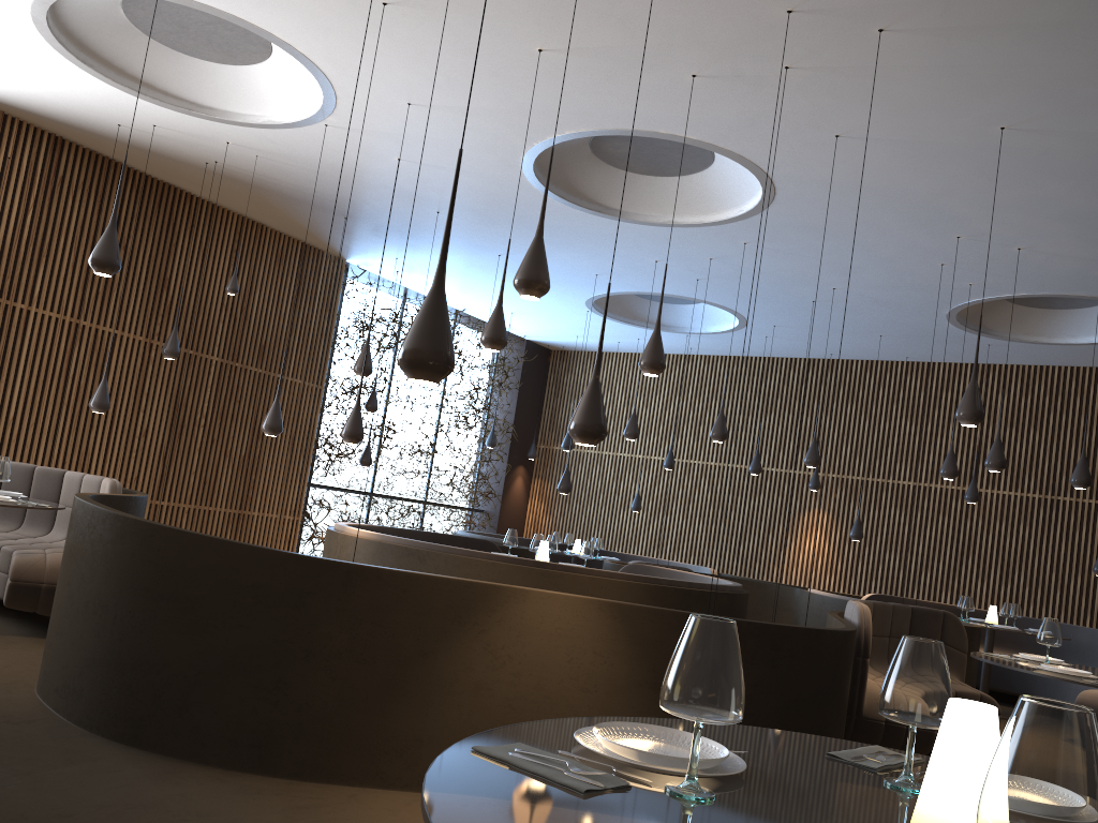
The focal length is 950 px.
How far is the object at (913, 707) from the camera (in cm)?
190.4
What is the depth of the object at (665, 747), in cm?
182.6
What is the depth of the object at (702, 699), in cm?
160.7
